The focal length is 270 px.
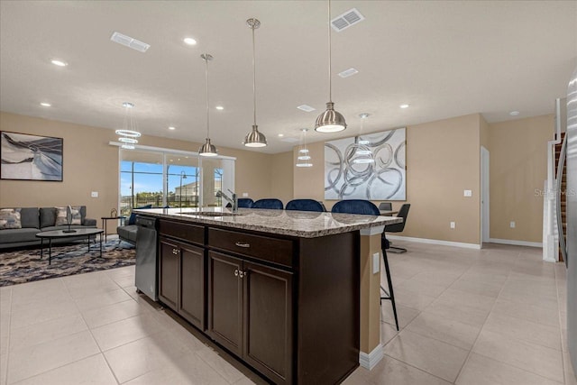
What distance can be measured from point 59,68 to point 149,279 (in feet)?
10.1

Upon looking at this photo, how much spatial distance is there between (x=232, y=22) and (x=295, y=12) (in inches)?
24.5

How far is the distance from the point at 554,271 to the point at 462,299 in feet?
6.92

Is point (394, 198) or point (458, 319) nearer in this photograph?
point (458, 319)

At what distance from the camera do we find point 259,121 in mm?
6008

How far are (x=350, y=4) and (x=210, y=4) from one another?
1228 millimetres

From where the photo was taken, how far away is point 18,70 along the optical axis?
3.52 m

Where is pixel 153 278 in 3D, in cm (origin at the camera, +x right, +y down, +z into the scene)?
(-128, 81, 252)

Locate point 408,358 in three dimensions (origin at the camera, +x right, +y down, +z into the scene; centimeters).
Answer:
(79, 109, 175)

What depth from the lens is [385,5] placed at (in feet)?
7.69

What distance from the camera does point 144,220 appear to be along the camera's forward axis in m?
2.71

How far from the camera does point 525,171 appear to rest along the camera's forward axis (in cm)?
559

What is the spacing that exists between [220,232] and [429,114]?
5220mm

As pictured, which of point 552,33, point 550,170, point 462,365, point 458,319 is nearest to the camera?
point 462,365

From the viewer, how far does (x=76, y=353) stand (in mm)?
1779

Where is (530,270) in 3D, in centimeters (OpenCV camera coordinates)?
(342, 110, 376)

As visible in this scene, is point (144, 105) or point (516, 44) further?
point (144, 105)

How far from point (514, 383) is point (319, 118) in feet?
6.83

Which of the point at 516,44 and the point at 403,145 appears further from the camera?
the point at 403,145

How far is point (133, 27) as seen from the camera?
2.65m

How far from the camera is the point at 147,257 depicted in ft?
8.75

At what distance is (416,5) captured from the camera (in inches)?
91.9

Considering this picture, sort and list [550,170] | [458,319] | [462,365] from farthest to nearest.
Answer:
[550,170] → [458,319] → [462,365]
